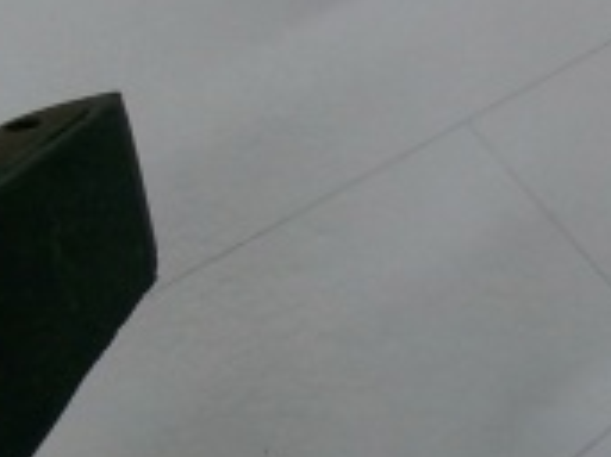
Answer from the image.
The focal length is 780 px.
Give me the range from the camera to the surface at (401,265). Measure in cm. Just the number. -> 20.5
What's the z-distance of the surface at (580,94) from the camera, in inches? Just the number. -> 8.9
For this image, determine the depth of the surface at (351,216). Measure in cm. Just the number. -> 21.3
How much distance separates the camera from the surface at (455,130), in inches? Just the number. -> 8.8
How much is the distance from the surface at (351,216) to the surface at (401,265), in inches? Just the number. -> 0.8
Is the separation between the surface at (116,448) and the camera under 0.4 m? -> yes
